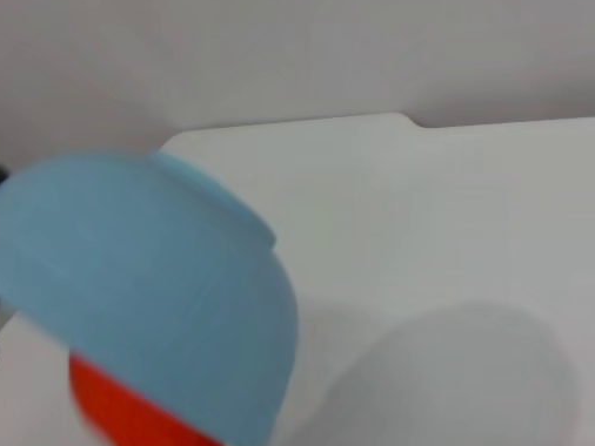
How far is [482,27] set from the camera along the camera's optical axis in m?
0.507

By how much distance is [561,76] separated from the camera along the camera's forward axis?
507mm

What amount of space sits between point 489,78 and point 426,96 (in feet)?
0.205

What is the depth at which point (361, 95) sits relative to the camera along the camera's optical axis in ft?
2.051

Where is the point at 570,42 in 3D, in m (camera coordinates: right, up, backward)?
(0.183, 0.121, -0.482)

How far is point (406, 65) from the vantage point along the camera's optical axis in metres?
0.571

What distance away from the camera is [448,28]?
52.2 cm

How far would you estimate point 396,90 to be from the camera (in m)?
0.600

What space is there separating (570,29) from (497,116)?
10.5 centimetres

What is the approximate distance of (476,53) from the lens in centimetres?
52.6

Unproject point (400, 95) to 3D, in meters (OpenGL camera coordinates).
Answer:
(0.087, 0.108, -0.602)

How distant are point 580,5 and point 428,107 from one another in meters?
0.161

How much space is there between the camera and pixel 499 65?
526 millimetres
